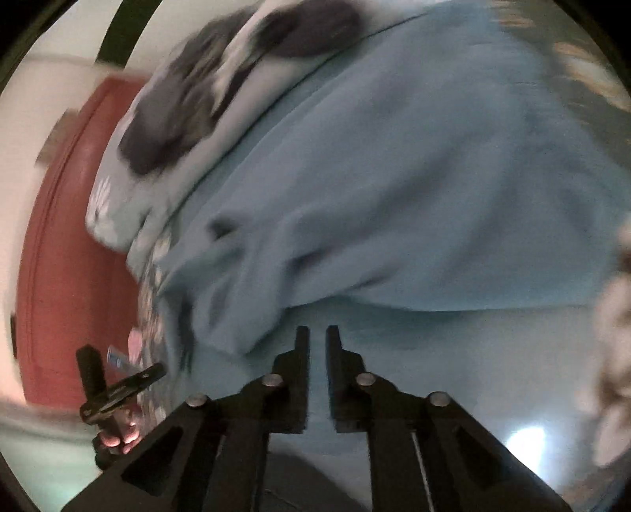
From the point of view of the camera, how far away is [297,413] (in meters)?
0.070

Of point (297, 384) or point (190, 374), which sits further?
point (190, 374)

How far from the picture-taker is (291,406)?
7.3 cm

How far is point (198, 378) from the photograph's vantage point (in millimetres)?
297

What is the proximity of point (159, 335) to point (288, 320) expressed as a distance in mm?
472

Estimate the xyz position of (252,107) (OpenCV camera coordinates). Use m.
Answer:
(-0.086, -0.224, 0.273)

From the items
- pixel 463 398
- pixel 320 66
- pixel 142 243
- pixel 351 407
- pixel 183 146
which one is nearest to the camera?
pixel 351 407

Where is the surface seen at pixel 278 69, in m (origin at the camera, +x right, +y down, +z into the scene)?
(-0.045, -0.249, 0.222)

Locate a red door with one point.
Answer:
[63, 236]

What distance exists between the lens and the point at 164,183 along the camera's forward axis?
41.4 cm

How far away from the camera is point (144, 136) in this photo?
12.55 inches

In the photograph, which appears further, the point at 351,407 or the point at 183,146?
the point at 183,146

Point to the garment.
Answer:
(394,177)

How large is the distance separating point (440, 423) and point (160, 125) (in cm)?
49.0

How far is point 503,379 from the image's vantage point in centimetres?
8.6

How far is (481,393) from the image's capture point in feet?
0.302

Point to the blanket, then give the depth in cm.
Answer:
[197,99], 28.1 cm

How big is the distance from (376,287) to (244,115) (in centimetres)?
30.4

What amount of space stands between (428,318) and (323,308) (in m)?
0.075

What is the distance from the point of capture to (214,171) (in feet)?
1.184
